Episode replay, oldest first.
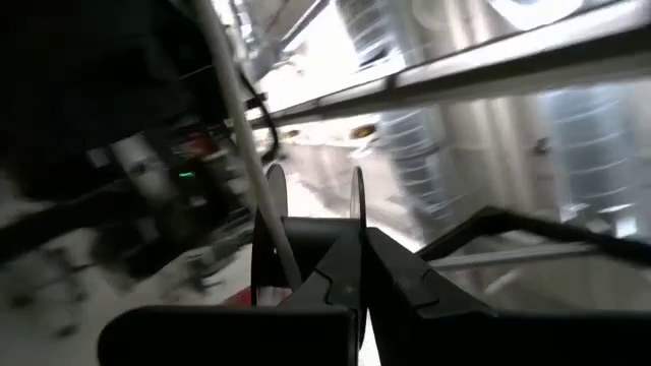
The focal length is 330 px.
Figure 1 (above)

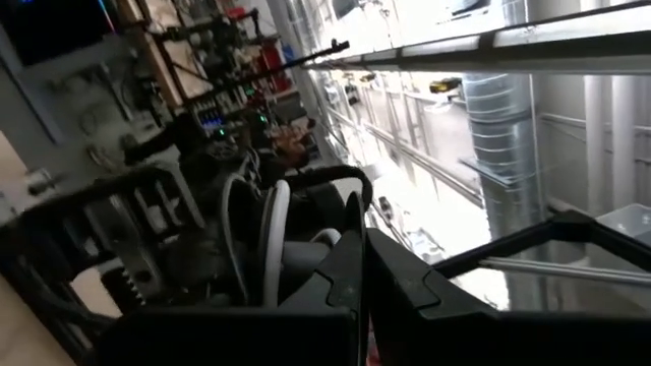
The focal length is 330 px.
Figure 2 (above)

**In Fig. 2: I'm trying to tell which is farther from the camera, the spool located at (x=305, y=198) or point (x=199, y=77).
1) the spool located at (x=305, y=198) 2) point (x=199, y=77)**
2

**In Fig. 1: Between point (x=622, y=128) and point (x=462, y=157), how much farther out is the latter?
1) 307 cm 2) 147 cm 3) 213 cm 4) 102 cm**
2

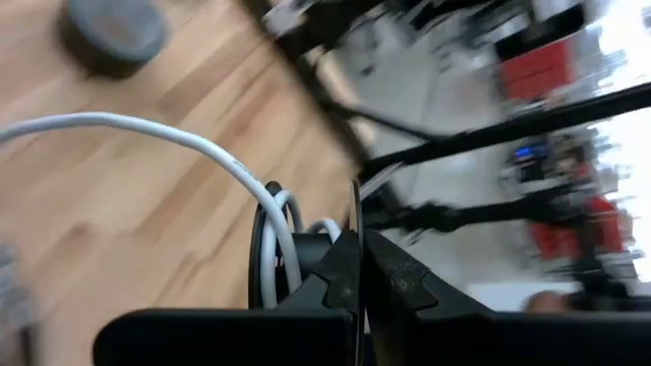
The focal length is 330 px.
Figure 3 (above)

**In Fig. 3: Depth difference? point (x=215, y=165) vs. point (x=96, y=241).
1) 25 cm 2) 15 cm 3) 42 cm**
2

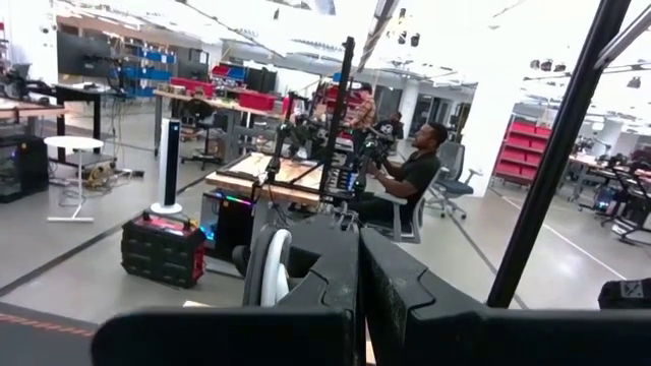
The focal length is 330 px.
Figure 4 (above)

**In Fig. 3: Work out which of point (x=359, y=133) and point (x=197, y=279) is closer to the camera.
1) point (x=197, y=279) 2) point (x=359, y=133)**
1

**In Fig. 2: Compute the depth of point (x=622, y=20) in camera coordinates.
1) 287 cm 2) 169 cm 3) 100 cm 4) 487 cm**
3

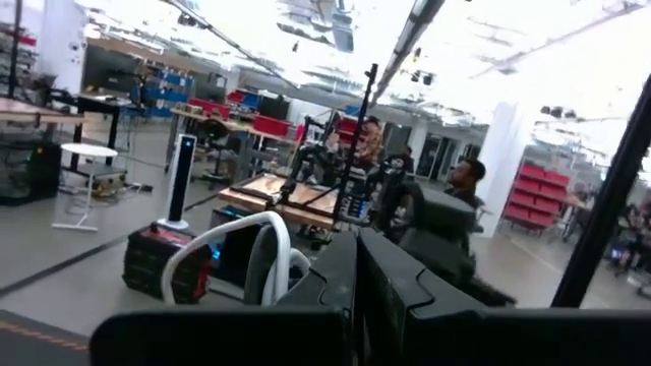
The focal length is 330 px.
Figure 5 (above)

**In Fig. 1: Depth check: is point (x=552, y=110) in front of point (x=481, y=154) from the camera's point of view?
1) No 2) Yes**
2

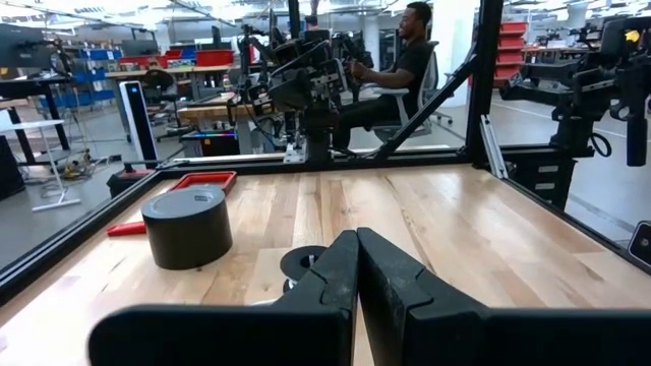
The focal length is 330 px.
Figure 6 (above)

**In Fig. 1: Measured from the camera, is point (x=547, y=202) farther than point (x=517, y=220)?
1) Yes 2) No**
1

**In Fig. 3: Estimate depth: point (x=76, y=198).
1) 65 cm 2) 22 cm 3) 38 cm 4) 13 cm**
3

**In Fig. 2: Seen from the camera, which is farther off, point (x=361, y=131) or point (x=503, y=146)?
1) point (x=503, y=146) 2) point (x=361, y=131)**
2

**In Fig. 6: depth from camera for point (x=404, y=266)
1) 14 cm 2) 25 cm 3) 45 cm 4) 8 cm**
4

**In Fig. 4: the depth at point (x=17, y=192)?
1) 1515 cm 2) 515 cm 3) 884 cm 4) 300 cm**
4

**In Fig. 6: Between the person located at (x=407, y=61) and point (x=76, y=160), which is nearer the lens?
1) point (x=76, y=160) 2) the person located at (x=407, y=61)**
2

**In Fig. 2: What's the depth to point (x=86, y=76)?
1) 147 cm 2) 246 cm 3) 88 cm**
2

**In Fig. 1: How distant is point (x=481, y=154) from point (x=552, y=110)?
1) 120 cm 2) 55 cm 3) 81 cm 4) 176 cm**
1

